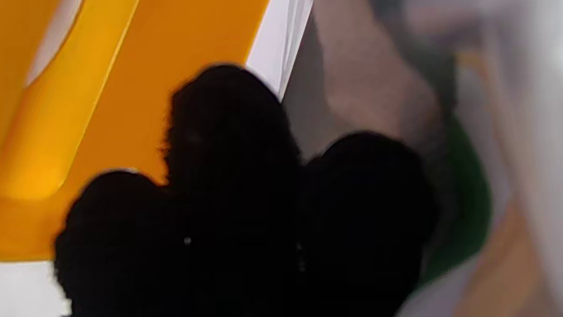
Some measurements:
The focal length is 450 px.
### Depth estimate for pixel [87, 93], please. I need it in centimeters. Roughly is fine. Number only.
22

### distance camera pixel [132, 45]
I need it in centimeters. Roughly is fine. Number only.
23

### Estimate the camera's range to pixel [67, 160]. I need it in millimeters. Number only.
220

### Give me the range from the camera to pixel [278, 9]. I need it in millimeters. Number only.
431

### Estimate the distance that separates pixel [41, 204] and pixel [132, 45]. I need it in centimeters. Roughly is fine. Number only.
8

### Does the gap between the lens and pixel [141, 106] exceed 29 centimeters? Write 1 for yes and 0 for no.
0

